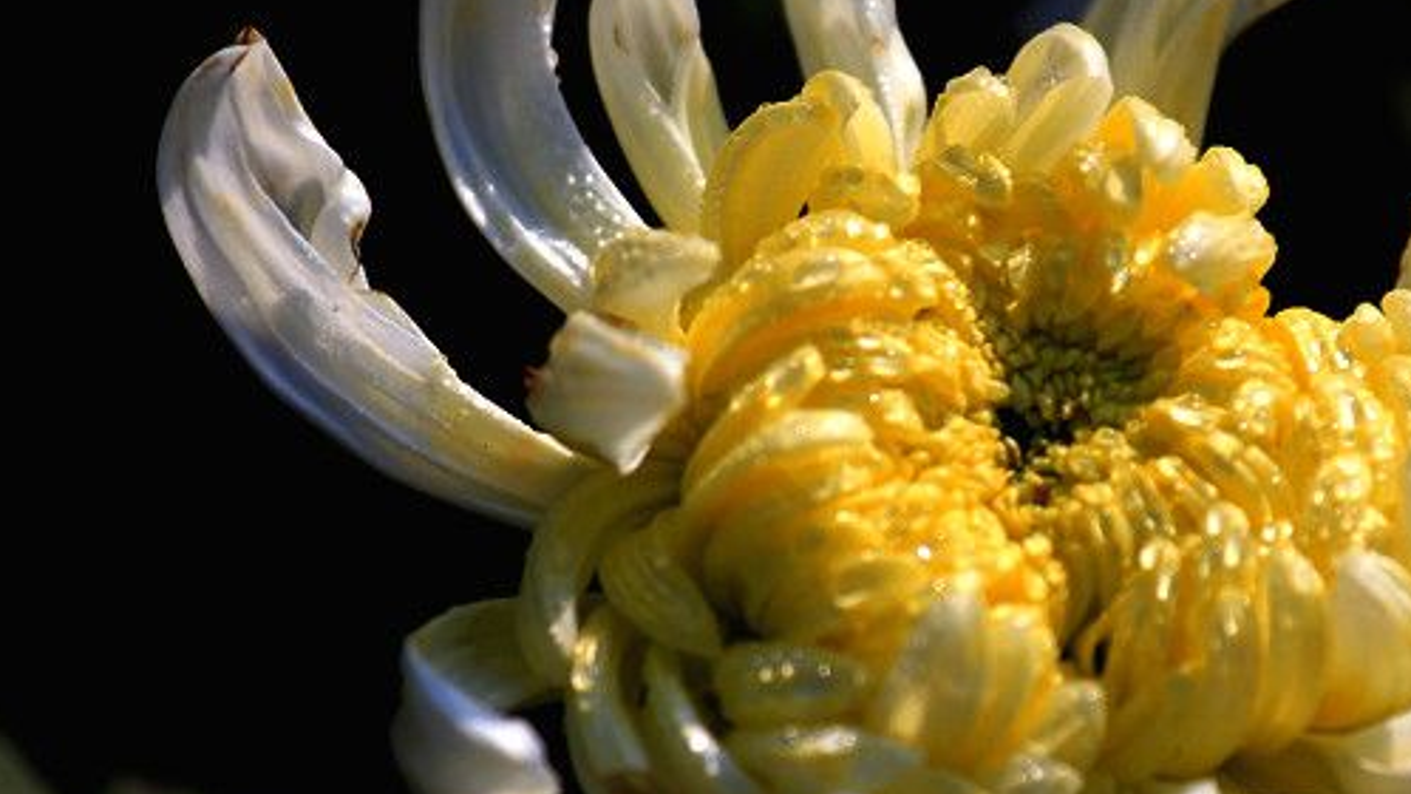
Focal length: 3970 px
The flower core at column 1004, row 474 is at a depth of 16.4 cm.
